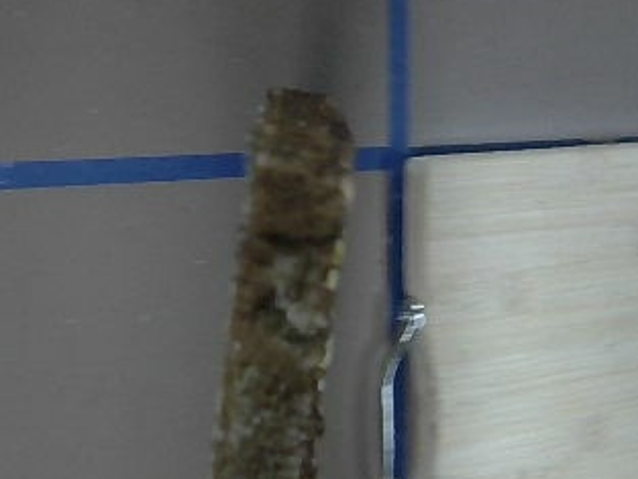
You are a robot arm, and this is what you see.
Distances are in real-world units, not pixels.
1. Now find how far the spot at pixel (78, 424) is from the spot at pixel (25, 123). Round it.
12 cm.
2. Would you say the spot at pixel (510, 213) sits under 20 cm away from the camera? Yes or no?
No.
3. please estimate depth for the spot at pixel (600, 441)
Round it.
47 cm.
